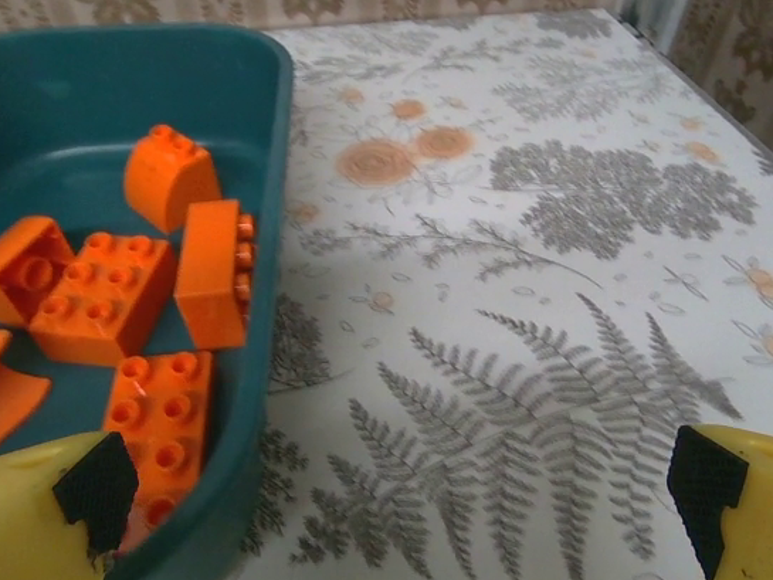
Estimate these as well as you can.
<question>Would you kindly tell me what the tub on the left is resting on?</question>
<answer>A patterned tablecloth</answer>
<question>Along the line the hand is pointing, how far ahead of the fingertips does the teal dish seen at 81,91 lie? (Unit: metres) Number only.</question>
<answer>0.206</answer>
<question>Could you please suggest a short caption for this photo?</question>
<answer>Toy bricks beside a botanical print</answer>
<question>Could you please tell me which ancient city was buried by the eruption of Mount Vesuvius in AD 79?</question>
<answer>Pompeii</answer>
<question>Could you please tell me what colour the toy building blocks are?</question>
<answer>The toy building blocks are orange.</answer>
